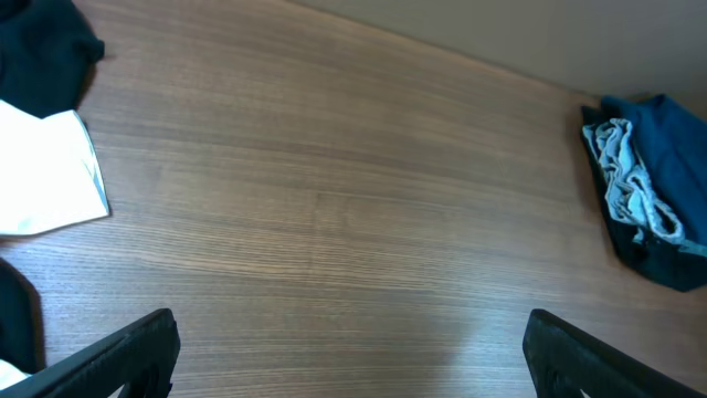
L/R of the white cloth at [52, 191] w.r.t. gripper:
left
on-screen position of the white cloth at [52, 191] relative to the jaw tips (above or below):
above
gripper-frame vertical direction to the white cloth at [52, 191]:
down
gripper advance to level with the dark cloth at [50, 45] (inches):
12.2
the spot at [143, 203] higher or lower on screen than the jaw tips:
higher
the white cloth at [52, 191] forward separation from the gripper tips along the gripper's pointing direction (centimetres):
21.7
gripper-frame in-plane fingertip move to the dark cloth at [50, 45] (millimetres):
left: 301 / up: 54
